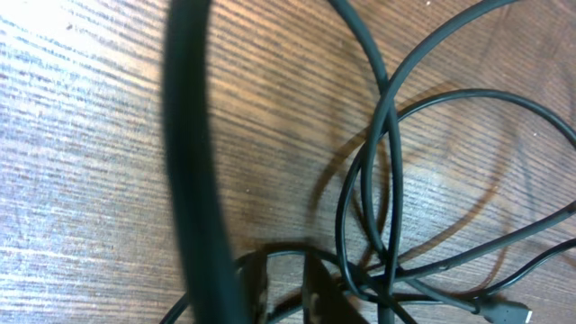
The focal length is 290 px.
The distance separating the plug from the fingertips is 0.14 meters.
